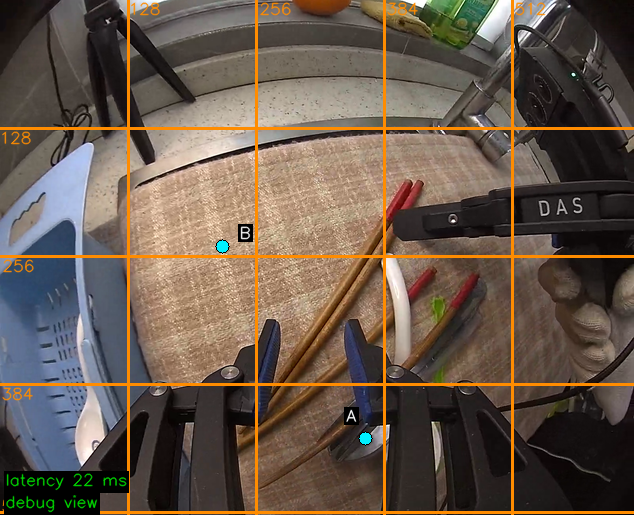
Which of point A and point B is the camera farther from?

Point B.

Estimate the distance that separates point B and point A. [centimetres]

About 14.8 cm.

